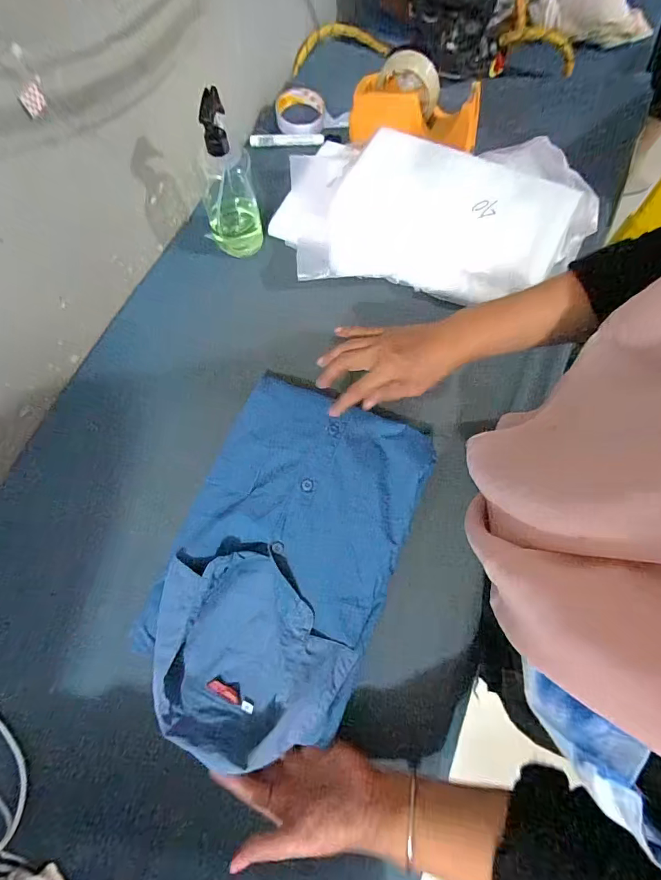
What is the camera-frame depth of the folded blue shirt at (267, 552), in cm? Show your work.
Edge pixels: (329, 397), (196, 760)
Real size parallel to the image plane ≈ 41.2 cm
Size in pixels = √((329 − 196)² + (760 − 397)²) = 387 px
Focal length ≈ 410 px
Depth = focal length × real size / size in pixels = 410 × 41.2 / 387 = 43.6 cm
